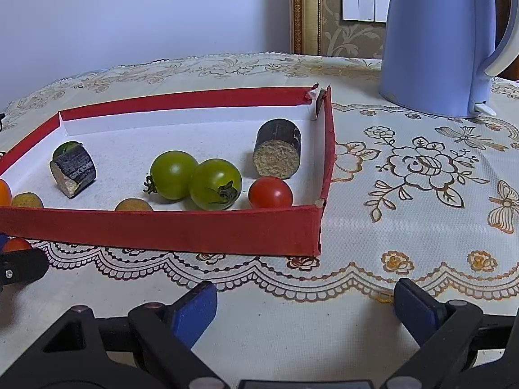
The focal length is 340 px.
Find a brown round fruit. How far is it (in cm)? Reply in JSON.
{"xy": [135, 201], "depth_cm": 19.0}
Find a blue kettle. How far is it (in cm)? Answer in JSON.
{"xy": [440, 57], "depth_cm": 32.4}
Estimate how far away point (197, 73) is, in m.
0.493
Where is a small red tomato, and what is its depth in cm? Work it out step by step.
Location: (268, 192)
Edges: (248, 193), (291, 190)
Size in the image = √((291 − 248)² + (193 − 190)²) = 43 px
True size ≈ 2.5 cm
Depth = focal length × true size / size in the image = 340 × 2.5 / 43 = 19.8 cm
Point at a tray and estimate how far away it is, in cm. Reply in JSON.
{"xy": [123, 134], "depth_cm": 31.6}
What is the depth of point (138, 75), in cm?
54.0
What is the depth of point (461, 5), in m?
0.286
